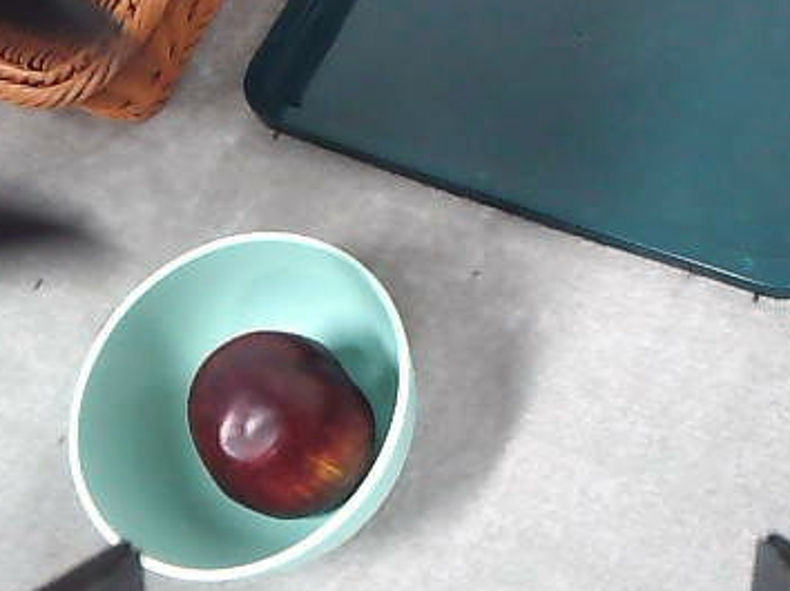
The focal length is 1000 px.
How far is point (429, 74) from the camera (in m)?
0.426
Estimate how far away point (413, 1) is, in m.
0.445
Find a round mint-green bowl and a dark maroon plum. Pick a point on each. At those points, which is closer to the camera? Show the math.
Round mint-green bowl: at (146, 487), depth ≈ 36.3 cm
Dark maroon plum: at (280, 420), depth ≈ 31.9 cm
Comparison: 31.9 < 36.3
Answer: dark maroon plum
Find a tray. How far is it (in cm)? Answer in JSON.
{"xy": [670, 70], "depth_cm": 39.5}
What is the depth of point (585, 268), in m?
0.375
